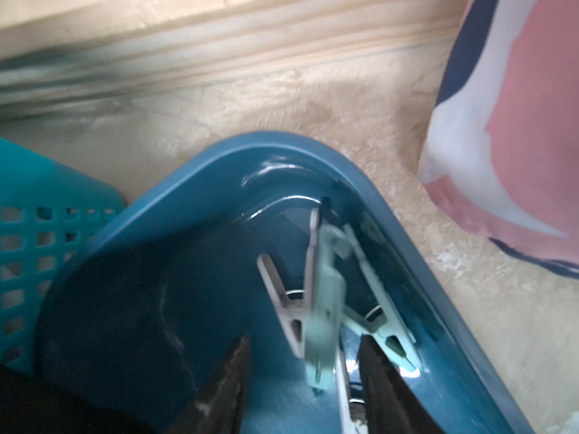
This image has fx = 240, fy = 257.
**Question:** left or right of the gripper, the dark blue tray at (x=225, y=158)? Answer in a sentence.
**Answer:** To line up with the dark blue tray at (x=225, y=158), the gripper must shift left.

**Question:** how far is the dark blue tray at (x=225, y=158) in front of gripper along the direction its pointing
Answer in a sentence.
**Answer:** Along the gripper's pointing direction, the dark blue tray at (x=225, y=158) lies ahead of the fingertips by 2.9cm.

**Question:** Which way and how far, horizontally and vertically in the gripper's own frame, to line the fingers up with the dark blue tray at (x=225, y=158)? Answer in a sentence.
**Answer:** To center the dark blue tray at (x=225, y=158) on the tool axis, the gripper moves 3.1cm left and 6.5cm up.

